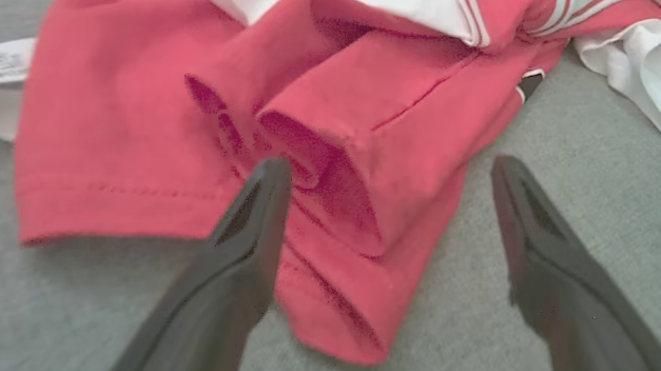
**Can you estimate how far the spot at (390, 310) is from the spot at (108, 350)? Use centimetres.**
6.9 cm

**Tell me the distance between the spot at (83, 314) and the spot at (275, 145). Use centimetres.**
6.2 cm

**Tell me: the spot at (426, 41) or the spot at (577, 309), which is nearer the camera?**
The spot at (577, 309)

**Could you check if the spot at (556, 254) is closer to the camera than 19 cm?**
Yes

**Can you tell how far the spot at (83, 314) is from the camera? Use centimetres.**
13.3 cm

